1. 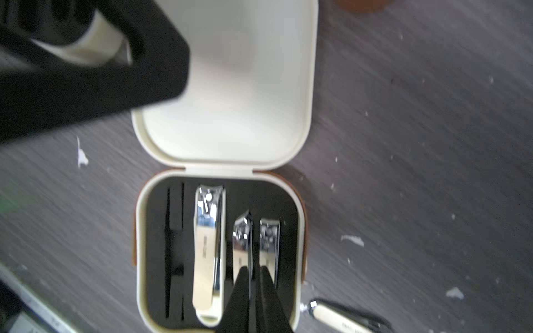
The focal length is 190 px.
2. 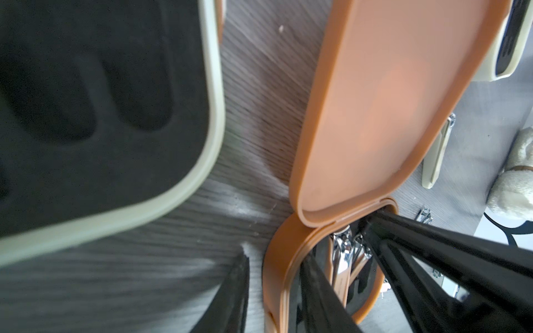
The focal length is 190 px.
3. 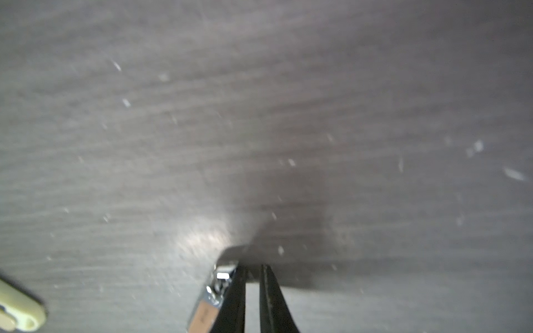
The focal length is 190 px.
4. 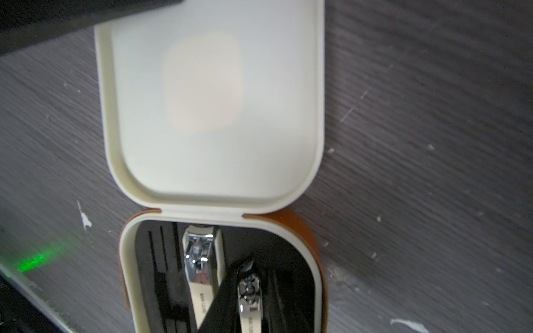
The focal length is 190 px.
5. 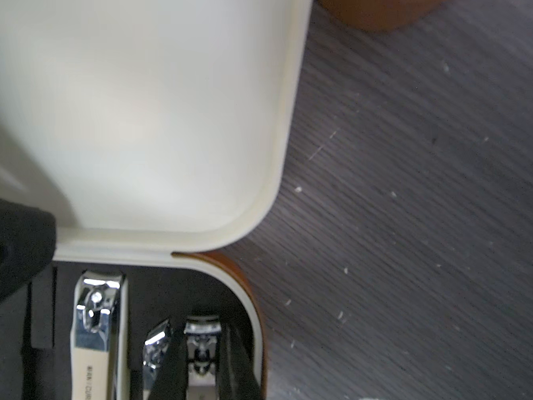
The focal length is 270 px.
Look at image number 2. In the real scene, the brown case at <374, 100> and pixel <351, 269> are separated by 10.2 cm, point to point.
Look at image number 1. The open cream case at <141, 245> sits 12.1 cm from the camera.
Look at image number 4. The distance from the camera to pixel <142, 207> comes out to 11.3 cm.
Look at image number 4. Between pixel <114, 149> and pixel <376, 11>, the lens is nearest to pixel <376, 11>.
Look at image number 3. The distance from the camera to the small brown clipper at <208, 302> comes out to 10.3 cm.
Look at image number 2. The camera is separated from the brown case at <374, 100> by 7.3 cm.
